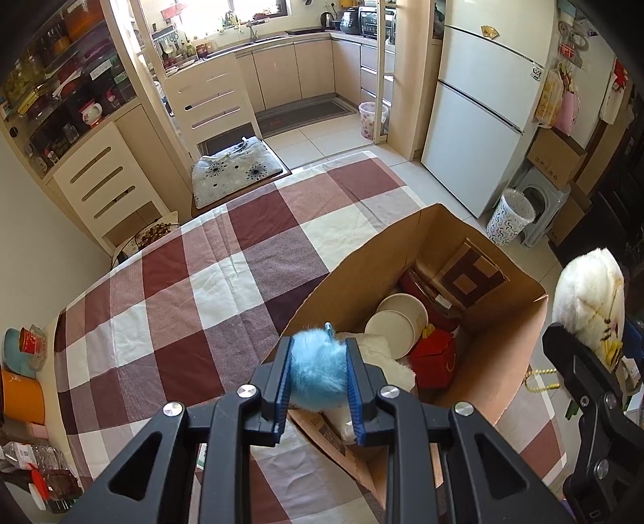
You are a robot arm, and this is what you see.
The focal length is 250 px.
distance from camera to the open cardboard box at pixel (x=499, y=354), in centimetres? Around 18.7 centimetres.
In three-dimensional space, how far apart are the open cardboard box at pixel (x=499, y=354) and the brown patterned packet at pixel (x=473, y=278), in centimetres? About 8.6 centimetres apart.
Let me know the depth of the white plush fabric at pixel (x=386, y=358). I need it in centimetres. Somewhere near 19.8 centimetres.
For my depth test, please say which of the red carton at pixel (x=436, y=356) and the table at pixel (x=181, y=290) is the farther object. My answer is the table.
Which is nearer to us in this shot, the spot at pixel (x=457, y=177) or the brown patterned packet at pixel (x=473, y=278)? The brown patterned packet at pixel (x=473, y=278) is closer.
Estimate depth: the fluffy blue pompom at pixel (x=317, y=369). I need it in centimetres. 9.7 centimetres or so.
